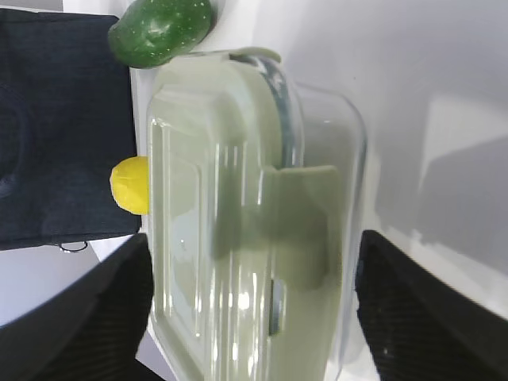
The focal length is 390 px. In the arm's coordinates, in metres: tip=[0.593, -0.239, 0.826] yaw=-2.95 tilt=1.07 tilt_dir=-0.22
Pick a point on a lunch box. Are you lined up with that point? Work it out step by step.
Lunch box: at (238, 198)
Going straight down, the gripper lands at: (252, 257)
Gap right in the picture ≈ 0.001 m
Gap up in the picture ≈ 0.019 m
Picture right, in the arm's axes = (cos(yaw), sin(yaw)) = (cos(-2.95), sin(-2.95)) = (-0.982, -0.190)
Picture up, in the arm's axes = (-sin(yaw), cos(yaw)) = (0.190, -0.982)
Move = gap right × picture right + gap up × picture up = 0.001 × (-0.982, -0.190) + 0.019 × (0.190, -0.982) = (0.003, -0.019) m
Target = tip + move = (0.593, -0.239) + (0.003, -0.019) = (0.596, -0.258) m
Length of the move = √(0.003² + (-0.019)²) = 0.019 m
Lined up (within 0.02 m)? 0.019 < 0.02, so yes
